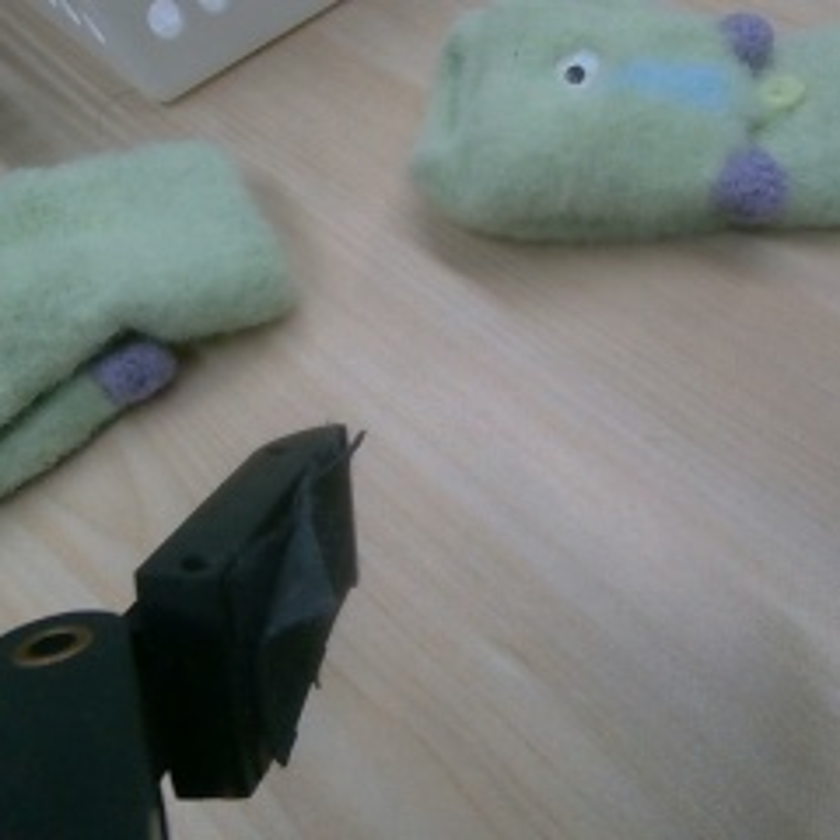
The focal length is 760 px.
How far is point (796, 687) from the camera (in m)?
0.123
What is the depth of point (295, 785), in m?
0.123
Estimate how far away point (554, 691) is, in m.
0.127
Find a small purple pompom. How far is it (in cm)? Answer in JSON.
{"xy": [134, 372], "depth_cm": 15.7}
